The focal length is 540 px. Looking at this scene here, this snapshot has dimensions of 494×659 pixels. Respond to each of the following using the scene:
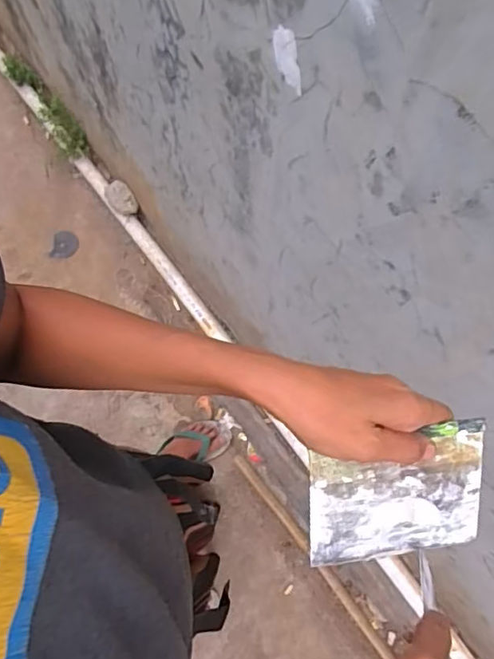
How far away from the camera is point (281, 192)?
0.715 meters

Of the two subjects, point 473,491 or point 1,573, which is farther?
point 473,491

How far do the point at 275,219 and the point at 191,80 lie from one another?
0.226m

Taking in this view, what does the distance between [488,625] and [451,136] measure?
93.3cm

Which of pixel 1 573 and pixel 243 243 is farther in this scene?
pixel 243 243

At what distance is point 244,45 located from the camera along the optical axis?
581mm

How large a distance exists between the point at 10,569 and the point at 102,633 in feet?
0.246

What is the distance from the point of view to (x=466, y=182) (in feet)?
1.392

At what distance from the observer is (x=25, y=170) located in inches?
66.78

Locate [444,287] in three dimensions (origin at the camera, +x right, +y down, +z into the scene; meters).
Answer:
(0.191, -0.041, 0.523)

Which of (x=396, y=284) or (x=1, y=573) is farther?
(x=396, y=284)

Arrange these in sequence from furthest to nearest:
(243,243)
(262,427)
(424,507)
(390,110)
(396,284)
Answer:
(262,427) > (243,243) > (396,284) > (390,110) > (424,507)

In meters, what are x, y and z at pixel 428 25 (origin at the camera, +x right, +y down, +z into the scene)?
(0.124, -0.209, 0.371)

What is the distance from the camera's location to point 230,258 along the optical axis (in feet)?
3.512

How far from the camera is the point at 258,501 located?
132.6 centimetres

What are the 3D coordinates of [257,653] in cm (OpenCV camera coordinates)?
(2.3, 72.7, 120.4)

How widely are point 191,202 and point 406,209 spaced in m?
0.648

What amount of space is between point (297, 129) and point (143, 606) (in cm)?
48.7

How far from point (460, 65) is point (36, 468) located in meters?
0.365

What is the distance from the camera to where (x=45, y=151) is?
1703mm

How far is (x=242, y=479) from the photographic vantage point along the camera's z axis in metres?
1.347

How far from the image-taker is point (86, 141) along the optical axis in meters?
1.594

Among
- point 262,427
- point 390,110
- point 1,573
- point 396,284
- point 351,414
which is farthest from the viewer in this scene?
point 262,427
